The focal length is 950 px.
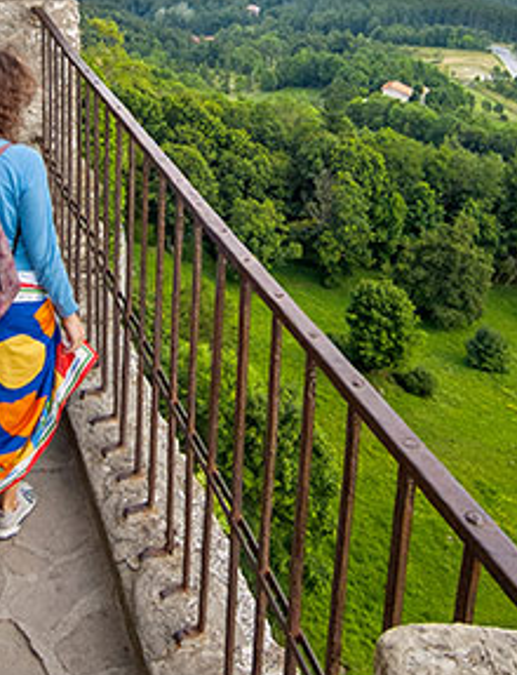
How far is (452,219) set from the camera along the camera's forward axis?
50.7 metres

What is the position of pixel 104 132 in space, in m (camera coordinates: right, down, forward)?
(-0.58, -0.77, 3.46)

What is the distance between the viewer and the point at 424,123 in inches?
2586

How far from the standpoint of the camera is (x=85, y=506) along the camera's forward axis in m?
3.33

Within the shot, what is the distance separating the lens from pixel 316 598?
74.2 feet

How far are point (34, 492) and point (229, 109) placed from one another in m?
47.6

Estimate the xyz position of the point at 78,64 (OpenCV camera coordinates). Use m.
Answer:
(-0.74, -1.12, 3.79)

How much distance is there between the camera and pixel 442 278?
45.5 meters

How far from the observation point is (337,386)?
170 centimetres

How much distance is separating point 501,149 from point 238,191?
25554mm

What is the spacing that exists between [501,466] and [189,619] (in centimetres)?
3352

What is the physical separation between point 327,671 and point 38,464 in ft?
6.64

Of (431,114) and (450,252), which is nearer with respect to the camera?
(450,252)

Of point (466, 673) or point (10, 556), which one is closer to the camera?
point (466, 673)

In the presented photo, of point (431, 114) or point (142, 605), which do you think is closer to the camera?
point (142, 605)

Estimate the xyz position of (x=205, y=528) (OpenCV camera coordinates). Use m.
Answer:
(-0.15, 0.51, 2.64)

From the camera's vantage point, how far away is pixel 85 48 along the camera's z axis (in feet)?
80.3

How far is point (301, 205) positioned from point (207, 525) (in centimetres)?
4600

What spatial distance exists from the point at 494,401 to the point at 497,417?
4.09 ft

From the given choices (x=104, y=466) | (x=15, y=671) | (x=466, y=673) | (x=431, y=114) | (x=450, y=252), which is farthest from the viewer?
(x=431, y=114)

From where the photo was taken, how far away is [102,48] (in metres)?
24.1

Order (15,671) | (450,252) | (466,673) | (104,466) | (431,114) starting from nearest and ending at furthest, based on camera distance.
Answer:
(466,673), (15,671), (104,466), (450,252), (431,114)

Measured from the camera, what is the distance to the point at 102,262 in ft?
12.1
